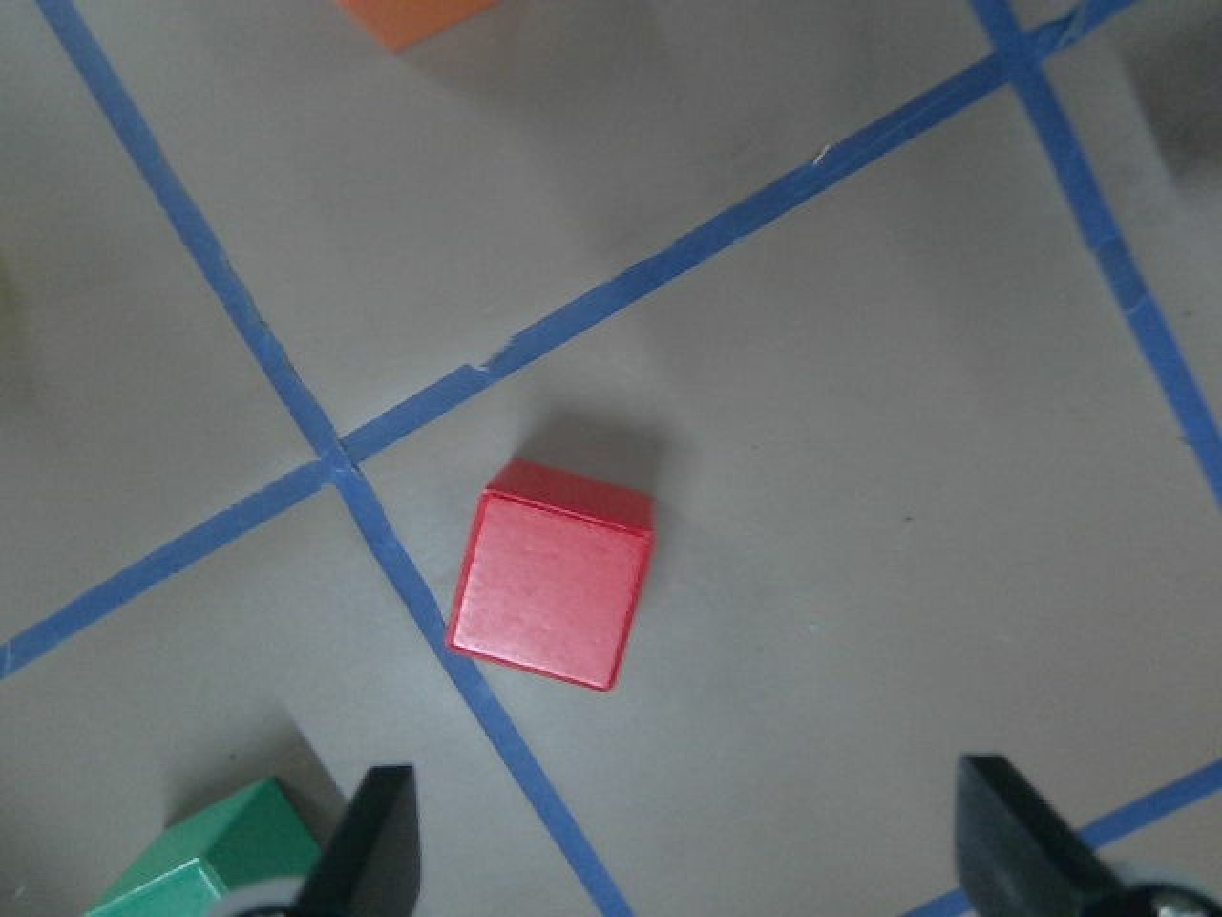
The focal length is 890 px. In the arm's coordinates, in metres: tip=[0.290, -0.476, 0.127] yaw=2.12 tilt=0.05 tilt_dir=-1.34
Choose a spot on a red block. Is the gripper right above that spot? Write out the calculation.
Red block: pixel (562, 543)
Spot straight below the gripper: (671, 594)
Error right in the image ≈ -0.030 m
Error up in the image ≈ 0.027 m
Image right, in the arm's axes = (cos(yaw), sin(yaw)) = (cos(2.12), sin(2.12)) = (-0.522, 0.853)
Image up, in the arm's axes = (-sin(yaw), cos(yaw)) = (-0.853, -0.522)
Move = error right * image right + error up * image up = -0.030 * (-0.522, 0.853) + 0.027 * (-0.853, -0.522) = (-0.007, -0.040) m
Target = tip + move = (0.290, -0.476) + (-0.007, -0.040) = (0.283, -0.516) m
Length of the move = sqrt((-0.007)^2 + (-0.040)^2) = 0.041 m
Lined up (within 0.02 m)? 0.041 >= 0.02, so no
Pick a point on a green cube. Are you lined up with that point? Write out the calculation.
Green cube: pixel (249, 839)
Spot straight below the gripper: (671, 594)
Error right in the image ≈ -0.136 m
Error up in the image ≈ -0.073 m
Image right, in the arm's axes = (cos(yaw), sin(yaw)) = (cos(2.12), sin(2.12)) = (-0.522, 0.853)
Image up, in the arm's axes = (-sin(yaw), cos(yaw)) = (-0.853, -0.522)
Move = error right * image right + error up * image up = -0.136 * (-0.522, 0.853) + (-0.073) * (-0.853, -0.522) = (0.133, -0.078) m
Target = tip + move = (0.290, -0.476) + (0.133, -0.078) = (0.423, -0.554) m
Length of the move = sqrt(0.133^2 + (-0.078)^2) = 0.154 m
Lined up (within 0.02 m)? 0.154 >= 0.02, so no
